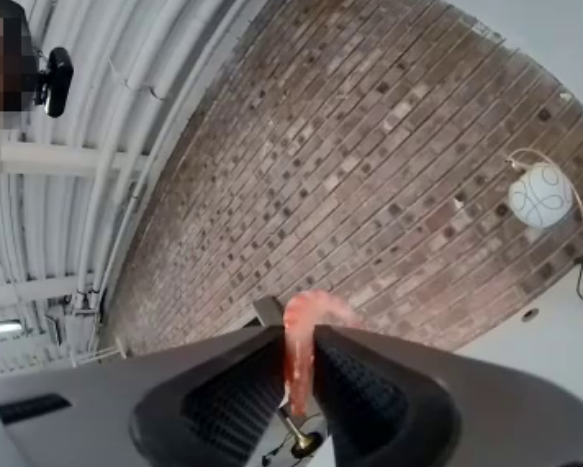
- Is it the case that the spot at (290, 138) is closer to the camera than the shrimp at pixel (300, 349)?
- no
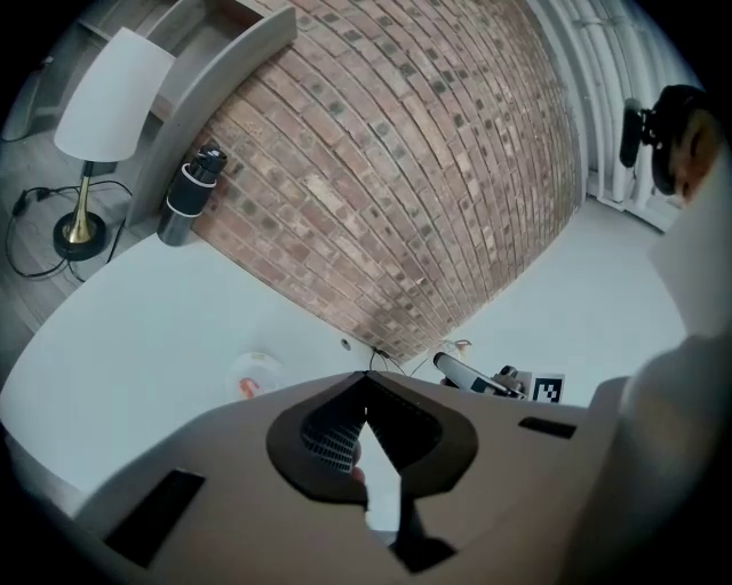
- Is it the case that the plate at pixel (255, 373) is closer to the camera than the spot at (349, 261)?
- yes
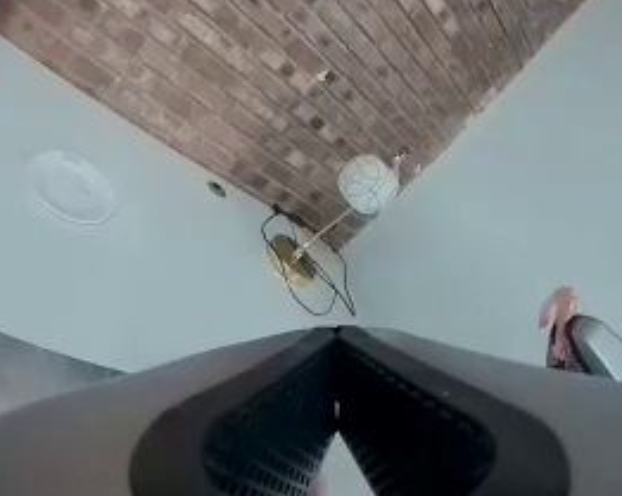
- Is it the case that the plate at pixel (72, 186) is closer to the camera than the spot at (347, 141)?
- yes
